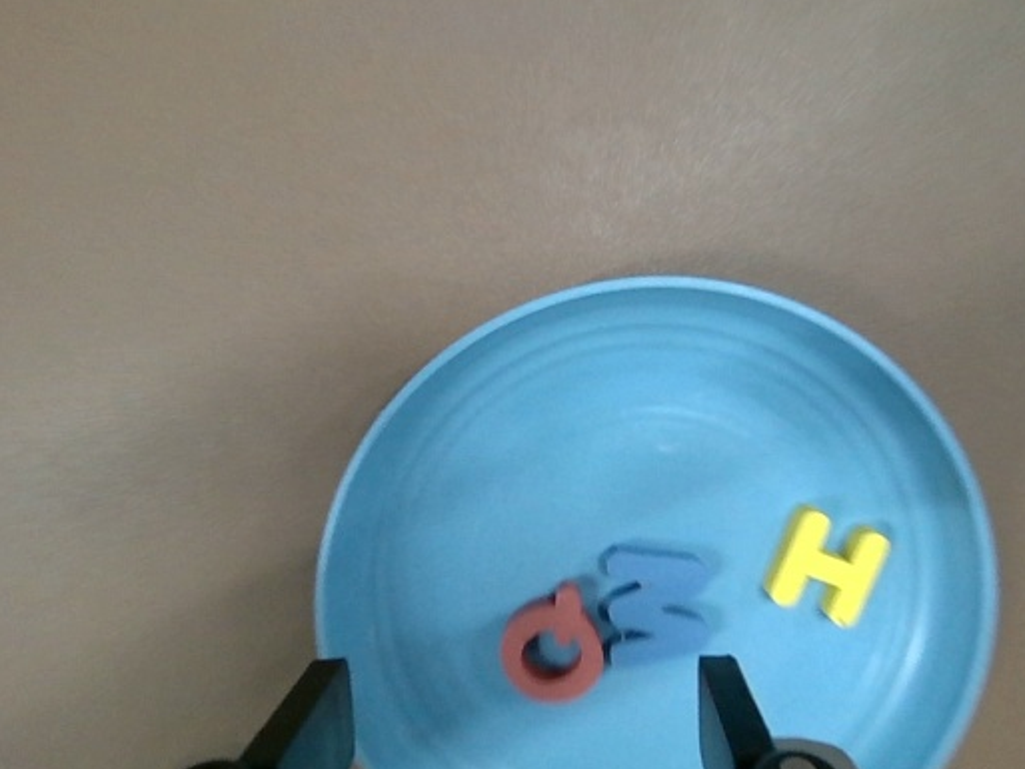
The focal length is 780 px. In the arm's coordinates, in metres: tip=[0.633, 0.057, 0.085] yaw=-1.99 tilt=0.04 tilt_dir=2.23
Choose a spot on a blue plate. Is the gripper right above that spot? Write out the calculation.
Blue plate: at (676, 412)
Spot straight below the gripper: (543, 555)
Gap right in the picture ≈ 0.041 m
Gap up in the picture ≈ 0.045 m
Picture right, in the arm's axes = (cos(yaw), sin(yaw)) = (cos(-1.99), sin(-1.99)) = (-0.407, -0.913)
Picture up, in the arm's axes = (-sin(yaw), cos(yaw)) = (0.913, -0.407)
Move = gap right × picture right + gap up × picture up = 0.041 × (-0.407, -0.913) + 0.045 × (0.913, -0.407) = (0.024, -0.056) m
Target = tip + move = (0.633, 0.057) + (0.024, -0.056) = (0.657, 0.001) m
Distance to move = √(0.024² + (-0.056)²) = 0.061 m
Lined up (within 0.02 m)? 0.061 ≥ 0.02, so no
